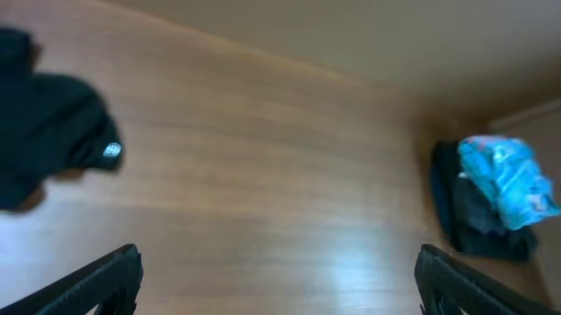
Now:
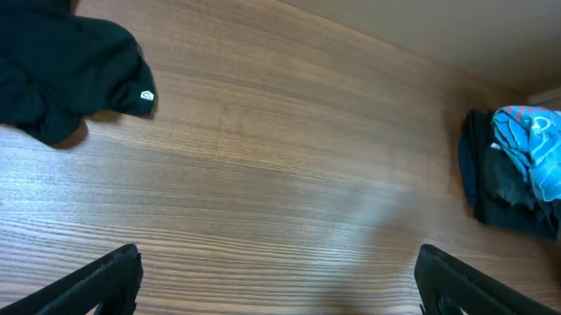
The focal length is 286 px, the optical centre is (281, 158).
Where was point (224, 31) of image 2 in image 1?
[193, 78]
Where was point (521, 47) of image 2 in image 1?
[476, 81]
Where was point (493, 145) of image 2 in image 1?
[461, 175]
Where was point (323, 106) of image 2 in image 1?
[296, 146]
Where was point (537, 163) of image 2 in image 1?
[503, 191]
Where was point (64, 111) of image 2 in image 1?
[19, 174]
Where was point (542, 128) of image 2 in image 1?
[503, 157]
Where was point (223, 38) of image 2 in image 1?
[192, 85]
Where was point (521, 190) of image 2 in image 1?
[491, 218]
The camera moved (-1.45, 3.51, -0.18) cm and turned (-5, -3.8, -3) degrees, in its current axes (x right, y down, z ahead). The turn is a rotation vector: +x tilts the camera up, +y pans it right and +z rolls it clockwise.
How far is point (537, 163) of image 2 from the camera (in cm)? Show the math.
Same point in image 1: (503, 191)
Lens distortion: small
Corrected for the turn = (503, 191) rotated by (5, 3.8, 3) degrees = (532, 180)
Parallax in y = 180 - 163 = 17 px
Pixels from centre = 180 - 158 = 22 px
Depth = (focal length * move down - pixels from centre * move ahead) / parallax = (286 * 3.51 - 22 * (-0.18)) / 17 = (1003.86 - (-3.96)) / 17 = 1007.82 / 17 = 59.3 cm
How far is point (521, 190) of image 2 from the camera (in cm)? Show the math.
Same point in image 1: (491, 218)
Lens distortion: small
Corrected for the turn = (491, 218) rotated by (5, 3.8, 3) degrees = (515, 207)
Parallax in y = 207 - 190 = 17 px
Pixels from centre = 207 - 158 = 49 px
Depth = (focal length * move down - pixels from centre * move ahead) / parallax = (286 * 3.51 - 49 * (-0.18)) / 17 = (1003.86 - (-8.82)) / 17 = 1012.68 / 17 = 59.6 cm
